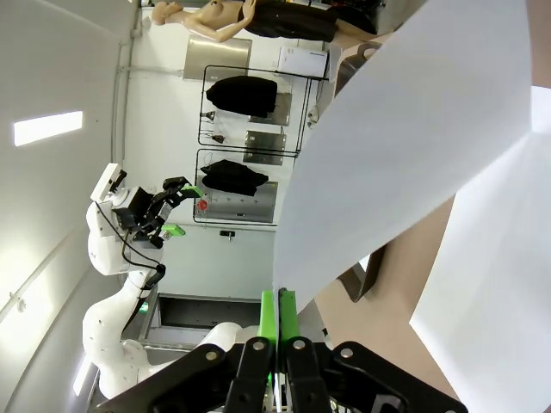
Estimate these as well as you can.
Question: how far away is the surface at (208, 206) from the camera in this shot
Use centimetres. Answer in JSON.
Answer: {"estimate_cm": 439.5}

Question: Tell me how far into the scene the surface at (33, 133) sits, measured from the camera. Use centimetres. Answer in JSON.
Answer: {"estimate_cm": 187.3}

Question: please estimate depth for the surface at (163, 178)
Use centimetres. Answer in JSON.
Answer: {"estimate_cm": 415.3}

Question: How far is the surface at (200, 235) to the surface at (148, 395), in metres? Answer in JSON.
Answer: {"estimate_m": 4.596}

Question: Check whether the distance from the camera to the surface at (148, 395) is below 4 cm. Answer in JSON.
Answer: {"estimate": false}

